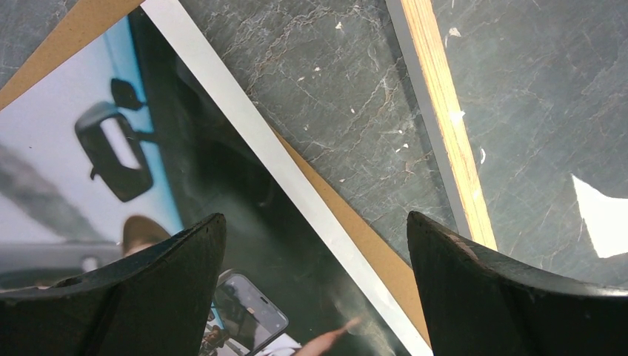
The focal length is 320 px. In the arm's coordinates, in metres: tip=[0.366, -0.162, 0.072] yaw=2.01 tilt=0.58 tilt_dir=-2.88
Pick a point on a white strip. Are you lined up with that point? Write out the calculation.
White strip: pixel (269, 148)
Where the gripper would land: (305, 180)
Gap right in the picture ≈ -0.022 m
Gap up in the picture ≈ 0.021 m
Picture right, in the arm's axes = (cos(yaw), sin(yaw)) = (cos(2.01), sin(2.01)) = (-0.425, 0.905)
Picture up, in the arm's axes = (-sin(yaw), cos(yaw)) = (-0.905, -0.425)
Move = gap right · picture right + gap up · picture up = -0.022 · (-0.425, 0.905) + 0.021 · (-0.905, -0.425) = (-0.010, -0.029) m
Target = tip + move = (0.366, -0.162) + (-0.010, -0.029) = (0.356, -0.191) m
Distance to move = √((-0.010)² + (-0.029)²) = 0.031 m
Lined up (within 0.02 m)? 0.031 ≥ 0.02, so no
